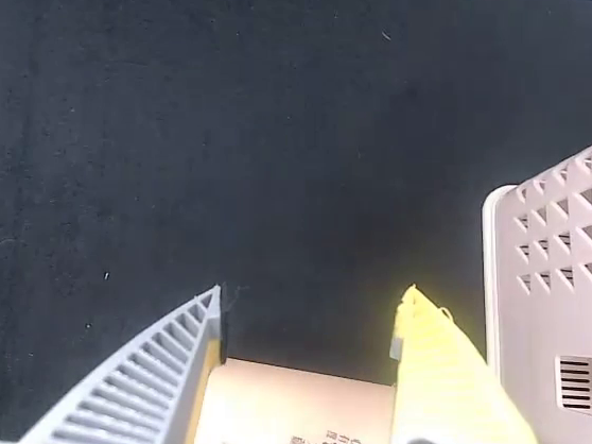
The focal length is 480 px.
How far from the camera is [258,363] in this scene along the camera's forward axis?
22.6 cm

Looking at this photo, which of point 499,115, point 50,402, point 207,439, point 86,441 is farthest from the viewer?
point 499,115

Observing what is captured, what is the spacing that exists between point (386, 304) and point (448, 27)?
0.173 m

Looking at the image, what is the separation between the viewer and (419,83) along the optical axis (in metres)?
0.291

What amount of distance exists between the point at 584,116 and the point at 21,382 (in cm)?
34.5

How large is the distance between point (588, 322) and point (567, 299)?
16 mm

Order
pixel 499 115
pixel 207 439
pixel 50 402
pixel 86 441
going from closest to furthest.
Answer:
pixel 86 441, pixel 207 439, pixel 50 402, pixel 499 115

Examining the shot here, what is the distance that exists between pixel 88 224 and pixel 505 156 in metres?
0.238

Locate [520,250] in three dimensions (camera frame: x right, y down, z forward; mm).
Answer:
(109, 14, 241)

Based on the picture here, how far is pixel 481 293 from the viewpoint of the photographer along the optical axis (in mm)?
270

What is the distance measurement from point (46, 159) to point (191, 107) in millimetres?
84

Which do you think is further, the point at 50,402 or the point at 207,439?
the point at 50,402

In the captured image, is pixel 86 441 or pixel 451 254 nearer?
pixel 86 441

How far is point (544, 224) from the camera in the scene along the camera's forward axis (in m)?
0.220

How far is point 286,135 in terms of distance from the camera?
27.6 centimetres

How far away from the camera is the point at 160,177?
26.3cm

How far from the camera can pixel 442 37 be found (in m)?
0.299

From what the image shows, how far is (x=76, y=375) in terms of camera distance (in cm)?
23.6

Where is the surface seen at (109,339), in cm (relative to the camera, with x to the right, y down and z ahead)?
(-9.5, 6.0, 24.2)

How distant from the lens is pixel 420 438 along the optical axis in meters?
0.078

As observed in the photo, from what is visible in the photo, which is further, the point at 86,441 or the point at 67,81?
the point at 67,81

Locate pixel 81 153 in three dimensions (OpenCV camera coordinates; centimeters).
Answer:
(-11.8, -3.7, 26.1)

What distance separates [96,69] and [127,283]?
0.123 meters
